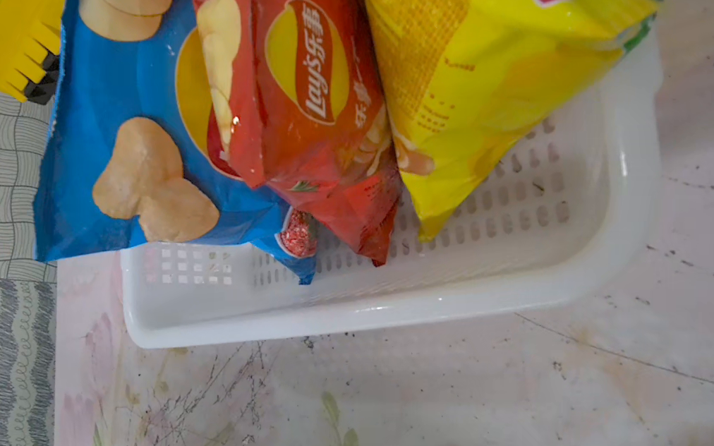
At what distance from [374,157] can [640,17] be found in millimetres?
132

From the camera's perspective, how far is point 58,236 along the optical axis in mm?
196

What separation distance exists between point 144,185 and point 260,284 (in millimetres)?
205

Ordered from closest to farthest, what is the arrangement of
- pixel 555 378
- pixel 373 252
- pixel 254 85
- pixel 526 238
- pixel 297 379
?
pixel 254 85 → pixel 555 378 → pixel 526 238 → pixel 373 252 → pixel 297 379

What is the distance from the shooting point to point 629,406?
249mm

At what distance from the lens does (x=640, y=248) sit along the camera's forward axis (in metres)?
0.170

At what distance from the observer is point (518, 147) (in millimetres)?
301

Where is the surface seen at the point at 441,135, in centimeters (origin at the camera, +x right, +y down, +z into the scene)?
(3.3, -3.3, 21.1)

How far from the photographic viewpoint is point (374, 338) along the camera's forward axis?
1.116 ft

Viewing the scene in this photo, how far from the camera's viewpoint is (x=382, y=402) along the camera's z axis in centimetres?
32.6

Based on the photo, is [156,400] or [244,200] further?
[156,400]

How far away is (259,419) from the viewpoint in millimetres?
393

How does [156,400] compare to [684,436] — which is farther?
[156,400]

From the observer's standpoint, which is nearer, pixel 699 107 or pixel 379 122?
pixel 379 122

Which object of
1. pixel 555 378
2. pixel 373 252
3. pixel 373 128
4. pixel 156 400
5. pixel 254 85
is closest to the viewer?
pixel 254 85

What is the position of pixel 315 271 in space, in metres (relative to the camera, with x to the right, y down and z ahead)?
(-0.035, 0.036, 0.373)

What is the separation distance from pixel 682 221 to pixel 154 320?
0.328 m

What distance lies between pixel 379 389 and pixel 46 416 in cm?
64.7

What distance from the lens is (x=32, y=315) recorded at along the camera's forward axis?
0.693m

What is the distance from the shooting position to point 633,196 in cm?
17.1

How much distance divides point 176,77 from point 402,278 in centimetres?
18.4

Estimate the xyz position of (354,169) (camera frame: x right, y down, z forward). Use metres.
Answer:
(-0.003, -0.022, 0.224)
